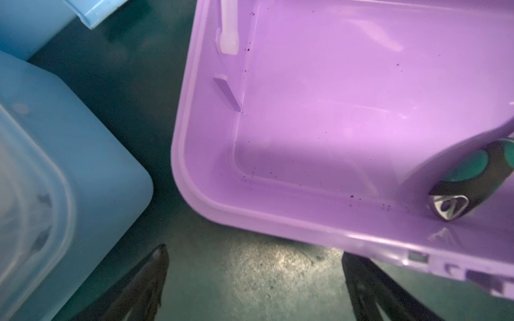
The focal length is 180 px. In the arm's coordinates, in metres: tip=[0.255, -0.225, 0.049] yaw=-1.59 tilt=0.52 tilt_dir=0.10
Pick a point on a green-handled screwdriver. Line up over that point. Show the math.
Green-handled screwdriver: pixel (468, 184)
Going straight down, the gripper lands at: (259, 230)
Gap right in the image ≈ 0.131 m
Gap up in the image ≈ 0.035 m
Image right, in the arm's axes = (cos(yaw), sin(yaw)) = (cos(-1.59), sin(-1.59)) = (-0.019, -1.000)
Image up, in the arm's axes = (-sin(yaw), cos(yaw)) = (1.000, -0.019)
Move = gap right × image right + gap up × image up = 0.131 × (-0.019, -1.000) + 0.035 × (1.000, -0.019) = (0.033, -0.132) m
New position = tip + move = (0.255, -0.225) + (0.033, -0.132) = (0.288, -0.357) m
Distance to move = √(0.033² + (-0.132)²) = 0.136 m
Lined up before the move (within 0.02 m)? 0.136 ≥ 0.02, so no
